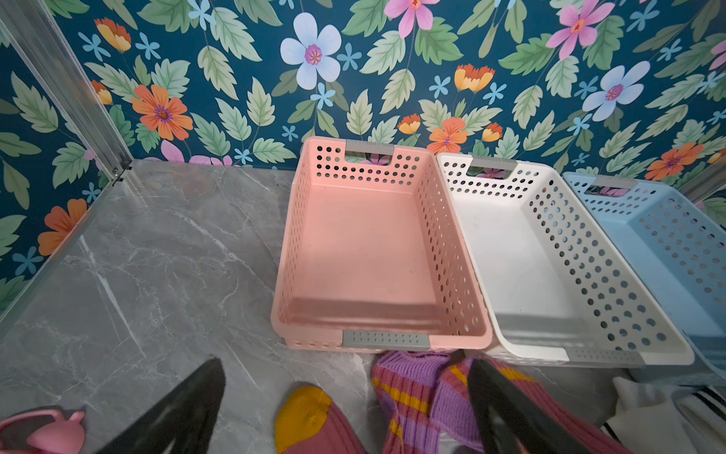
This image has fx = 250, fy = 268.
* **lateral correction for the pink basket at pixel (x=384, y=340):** right
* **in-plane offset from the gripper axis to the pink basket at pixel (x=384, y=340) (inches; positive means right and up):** [1.2, -3.8]
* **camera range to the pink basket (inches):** 8.9
